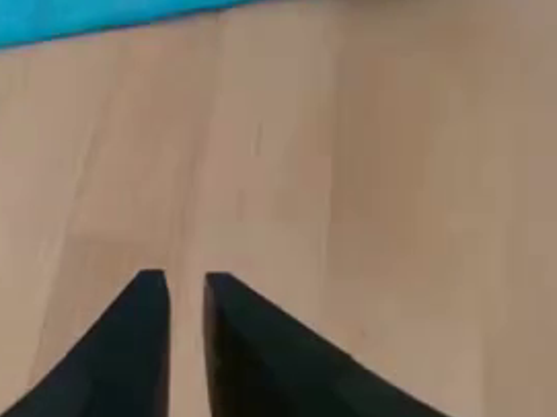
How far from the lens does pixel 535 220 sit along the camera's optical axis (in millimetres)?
241

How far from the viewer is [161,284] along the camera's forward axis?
0.328 feet

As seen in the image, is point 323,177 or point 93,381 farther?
point 323,177

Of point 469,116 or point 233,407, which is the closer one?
point 233,407

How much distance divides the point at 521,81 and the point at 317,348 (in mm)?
214

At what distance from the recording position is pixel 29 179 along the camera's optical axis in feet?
0.835

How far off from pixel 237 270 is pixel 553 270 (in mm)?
99

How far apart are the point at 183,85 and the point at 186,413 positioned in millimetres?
133

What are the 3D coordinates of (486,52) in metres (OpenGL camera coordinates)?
(0.077, 0.060, -0.275)

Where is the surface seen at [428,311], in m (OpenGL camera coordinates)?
(0.046, -0.032, -0.227)

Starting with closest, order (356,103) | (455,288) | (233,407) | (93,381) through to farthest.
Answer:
(93,381), (233,407), (455,288), (356,103)

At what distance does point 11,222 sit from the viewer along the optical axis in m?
0.245

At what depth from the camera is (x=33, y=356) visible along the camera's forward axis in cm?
22.0

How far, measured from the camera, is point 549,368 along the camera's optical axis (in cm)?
21.8

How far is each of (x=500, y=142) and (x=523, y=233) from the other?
3.6cm

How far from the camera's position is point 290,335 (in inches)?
3.29

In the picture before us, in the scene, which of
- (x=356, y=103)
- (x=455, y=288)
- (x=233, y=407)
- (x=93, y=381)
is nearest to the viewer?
(x=93, y=381)

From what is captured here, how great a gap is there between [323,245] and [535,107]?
0.305ft

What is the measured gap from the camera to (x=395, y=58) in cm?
27.5

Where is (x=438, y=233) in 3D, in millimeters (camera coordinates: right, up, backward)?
(52, -8, -239)

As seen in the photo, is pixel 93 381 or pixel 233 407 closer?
pixel 93 381

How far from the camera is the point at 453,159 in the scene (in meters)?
0.253

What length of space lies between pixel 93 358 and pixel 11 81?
0.242 m
